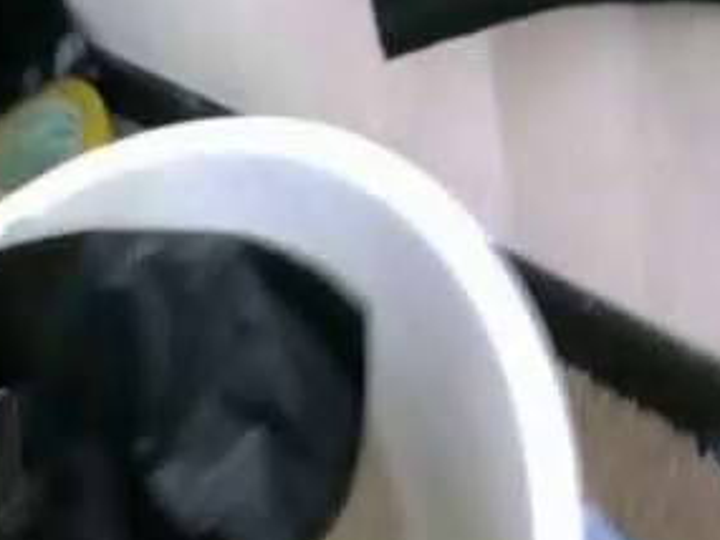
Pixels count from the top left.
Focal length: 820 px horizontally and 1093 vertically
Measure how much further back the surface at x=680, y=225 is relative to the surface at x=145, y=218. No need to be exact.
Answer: That's about 0.12 m.
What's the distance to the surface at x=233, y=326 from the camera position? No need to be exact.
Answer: 0.29 m from the camera.
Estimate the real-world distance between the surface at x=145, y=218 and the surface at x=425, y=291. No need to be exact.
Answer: Roughly 0.10 m in a straight line.
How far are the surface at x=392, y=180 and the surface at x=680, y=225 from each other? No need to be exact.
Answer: 0.20 m
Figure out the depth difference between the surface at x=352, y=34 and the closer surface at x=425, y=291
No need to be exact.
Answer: Depth difference is 0.24 m.
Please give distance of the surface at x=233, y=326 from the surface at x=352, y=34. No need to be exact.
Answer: It's about 0.25 m.
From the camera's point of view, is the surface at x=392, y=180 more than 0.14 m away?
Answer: Yes
